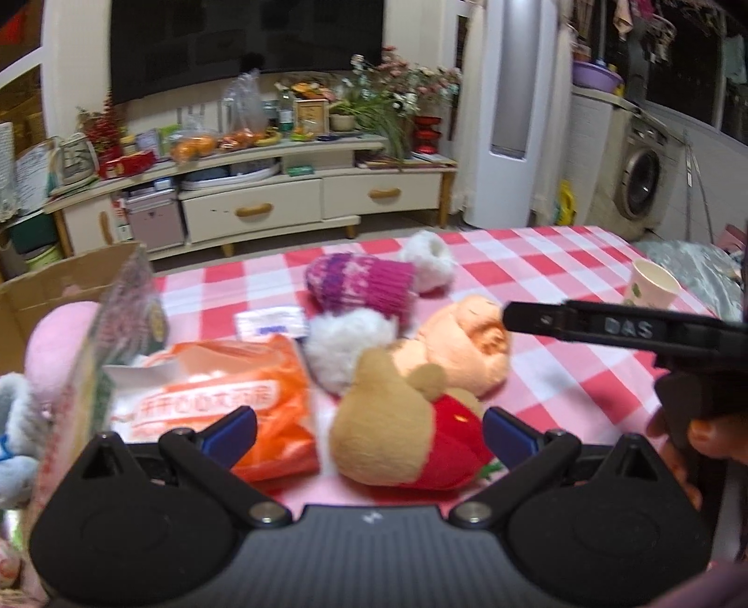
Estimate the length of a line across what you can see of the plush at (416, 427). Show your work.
Actual span ≈ 6.7 cm
Opposite edges: (398, 487), (436, 364)
Apparent span = √((436 − 398)² + (487 − 364)²) = 129 px
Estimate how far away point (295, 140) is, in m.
1.14
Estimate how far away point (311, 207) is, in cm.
123.1
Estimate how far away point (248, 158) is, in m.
1.05
